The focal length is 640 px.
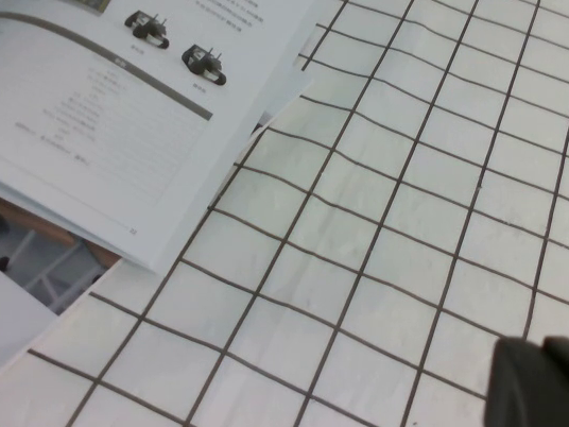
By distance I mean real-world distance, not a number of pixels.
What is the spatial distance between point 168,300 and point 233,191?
0.082 metres

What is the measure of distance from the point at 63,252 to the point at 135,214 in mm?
43

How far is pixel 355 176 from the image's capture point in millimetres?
411

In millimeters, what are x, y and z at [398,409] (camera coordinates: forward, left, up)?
(329, -58, -100)

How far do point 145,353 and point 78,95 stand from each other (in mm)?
156

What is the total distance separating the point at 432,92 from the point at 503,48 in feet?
0.281

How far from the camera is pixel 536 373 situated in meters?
0.100

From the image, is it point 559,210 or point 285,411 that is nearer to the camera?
point 285,411

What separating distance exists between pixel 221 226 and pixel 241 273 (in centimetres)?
3.3

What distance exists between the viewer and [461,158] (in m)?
0.434

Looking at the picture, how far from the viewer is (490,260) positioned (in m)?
0.390

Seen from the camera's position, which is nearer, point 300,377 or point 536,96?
point 300,377

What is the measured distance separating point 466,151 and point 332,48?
4.97 inches

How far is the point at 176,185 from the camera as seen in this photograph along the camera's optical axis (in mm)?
371

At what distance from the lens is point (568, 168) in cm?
44.3

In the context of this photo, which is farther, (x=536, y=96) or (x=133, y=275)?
(x=536, y=96)

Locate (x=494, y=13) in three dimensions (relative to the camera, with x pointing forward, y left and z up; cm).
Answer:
(53.0, -17.1, 16.3)

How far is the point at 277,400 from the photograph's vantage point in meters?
0.323

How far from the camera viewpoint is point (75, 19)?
40.8cm

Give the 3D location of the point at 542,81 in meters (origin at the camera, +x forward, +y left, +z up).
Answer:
(0.492, -0.195, 0.100)

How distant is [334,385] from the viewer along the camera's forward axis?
33.1 centimetres
